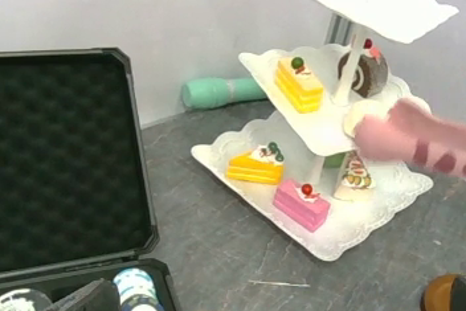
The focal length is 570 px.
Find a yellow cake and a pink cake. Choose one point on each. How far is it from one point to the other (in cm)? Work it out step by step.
Yellow cake: pixel (298, 84), depth ~ 64.6 cm
Pink cake: pixel (298, 200), depth ~ 69.9 cm
Difference across the image ~ 13.0 cm
Depth difference = 69.9 - 64.6 = 5.3 cm
Total distance = sqrt(difference across the image**2 + depth difference**2) = sqrt(13.0**2 + 5.3**2) = 14.0 cm
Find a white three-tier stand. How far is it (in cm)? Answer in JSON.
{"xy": [372, 0], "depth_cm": 61.2}
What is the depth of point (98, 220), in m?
0.566
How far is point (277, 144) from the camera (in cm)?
76.4
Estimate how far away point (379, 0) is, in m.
0.615
